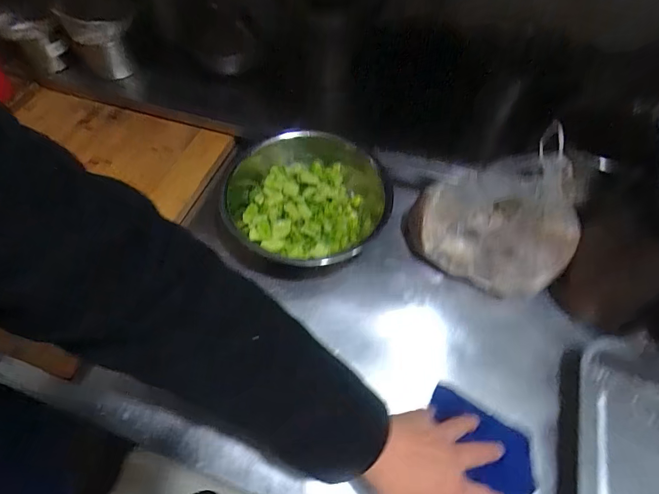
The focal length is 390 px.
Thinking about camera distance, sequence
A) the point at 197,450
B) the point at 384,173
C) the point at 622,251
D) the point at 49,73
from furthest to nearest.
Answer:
the point at 49,73
the point at 384,173
the point at 622,251
the point at 197,450

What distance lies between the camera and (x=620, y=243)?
53.5cm

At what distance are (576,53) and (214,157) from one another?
2.060 feet

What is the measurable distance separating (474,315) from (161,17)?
2.793 feet

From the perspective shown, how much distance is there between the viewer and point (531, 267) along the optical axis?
573mm

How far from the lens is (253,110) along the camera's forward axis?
950 millimetres

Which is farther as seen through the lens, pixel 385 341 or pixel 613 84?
pixel 613 84

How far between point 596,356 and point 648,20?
0.51m

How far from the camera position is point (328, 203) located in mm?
640

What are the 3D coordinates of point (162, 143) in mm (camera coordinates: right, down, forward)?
(-318, -197, 724)

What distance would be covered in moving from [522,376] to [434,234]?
0.23 meters

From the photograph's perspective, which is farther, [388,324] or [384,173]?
[384,173]

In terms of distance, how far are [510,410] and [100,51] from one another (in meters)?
0.92

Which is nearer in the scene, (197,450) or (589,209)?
(197,450)

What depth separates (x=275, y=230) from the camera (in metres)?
0.58

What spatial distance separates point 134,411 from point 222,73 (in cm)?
65.7

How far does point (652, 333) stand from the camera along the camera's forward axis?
51.4 centimetres

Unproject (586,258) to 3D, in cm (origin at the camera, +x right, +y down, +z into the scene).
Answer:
(34.6, 1.5, 56.2)

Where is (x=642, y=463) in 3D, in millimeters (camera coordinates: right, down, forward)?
(369, 257, 496)

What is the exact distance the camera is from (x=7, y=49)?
2.456 ft

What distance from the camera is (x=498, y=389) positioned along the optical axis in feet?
1.81

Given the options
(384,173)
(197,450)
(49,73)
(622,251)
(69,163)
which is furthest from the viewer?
(49,73)

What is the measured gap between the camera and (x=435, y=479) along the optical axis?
1.238ft
